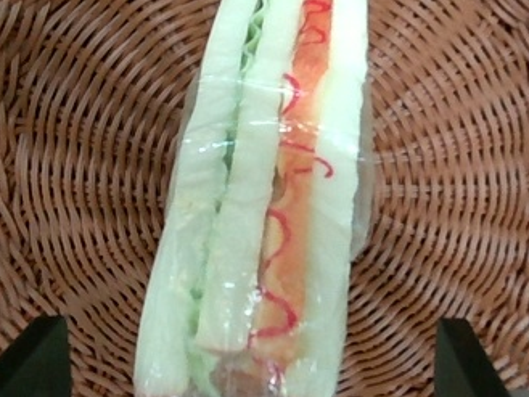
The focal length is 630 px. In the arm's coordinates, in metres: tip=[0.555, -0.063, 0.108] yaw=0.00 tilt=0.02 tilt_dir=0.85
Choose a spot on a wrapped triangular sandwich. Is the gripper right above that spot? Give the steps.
Wrapped triangular sandwich: at (267, 217)
Going straight down, the gripper lands at: (257, 328)
Offset right in the picture ≈ 0.003 m
Offset up in the picture ≈ 0.029 m
Picture right, in the arm's axes = (cos(yaw), sin(yaw)) = (cos(0.00), sin(0.00)) = (1.000, 0.000)
Picture up, in the arm's axes = (-sin(yaw), cos(yaw)) = (0.000, 1.000)
Move = offset right * picture right + offset up * picture up = 0.003 * (1.000, 0.000) + 0.029 * (0.000, 1.000) = (0.003, 0.029) m
Target = tip + move = (0.555, -0.063) + (0.003, 0.029) = (0.558, -0.034) m
Distance to move = sqrt(0.003^2 + 0.029^2) = 0.029 m
Lined up (within 0.02 m)? 0.029 >= 0.02, so no
